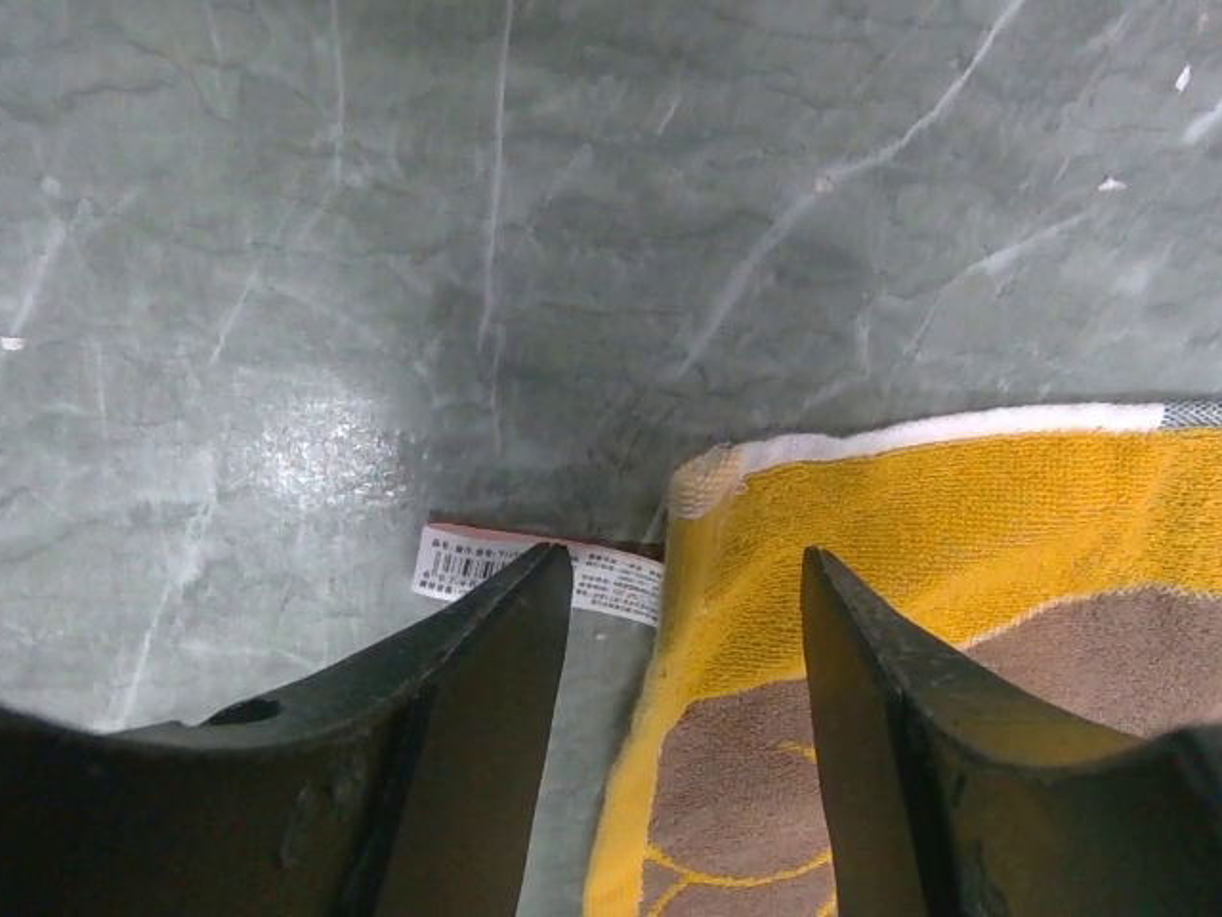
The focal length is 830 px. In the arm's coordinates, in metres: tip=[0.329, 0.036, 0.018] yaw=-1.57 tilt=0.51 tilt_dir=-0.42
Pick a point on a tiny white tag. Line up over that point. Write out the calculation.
Tiny white tag: at (464, 553)
Spot straight below the gripper: (671, 525)
Error right in the image ~ -0.039 m
Error up in the image ~ -0.002 m
Image right, in the arm's axes = (cos(yaw), sin(yaw)) = (cos(-1.57), sin(-1.57)) = (0.001, -1.000)
Image up, in the arm's axes = (-sin(yaw), cos(yaw)) = (1.000, 0.001)
Move = error right * image right + error up * image up = -0.039 * (0.001, -1.000) + (-0.002) * (1.000, 0.001) = (-0.002, 0.039) m
Goal = tip + move = (0.329, 0.036) + (-0.002, 0.039) = (0.327, 0.075) m
Distance to move = sqrt((-0.002)**2 + 0.039**2) = 0.039 m
Lined up before moving (within 0.02 m)? 0.039 >= 0.02, so no
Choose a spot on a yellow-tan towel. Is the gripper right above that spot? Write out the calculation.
Yellow-tan towel: at (1194, 562)
Spot straight below the gripper: (671, 525)
Error right in the image ~ 0.129 m
Error up in the image ~ -0.025 m
Image right, in the arm's axes = (cos(yaw), sin(yaw)) = (cos(-1.57), sin(-1.57)) = (0.001, -1.000)
Image up, in the arm's axes = (-sin(yaw), cos(yaw)) = (1.000, 0.001)
Move = error right * image right + error up * image up = 0.129 * (0.001, -1.000) + (-0.025) * (1.000, 0.001) = (-0.025, -0.129) m
Goal = tip + move = (0.329, 0.036) + (-0.025, -0.129) = (0.304, -0.093) m
Distance to move = sqrt((-0.025)**2 + (-0.129)**2) = 0.131 m
Lined up (within 0.02 m)? 0.131 >= 0.02, so no
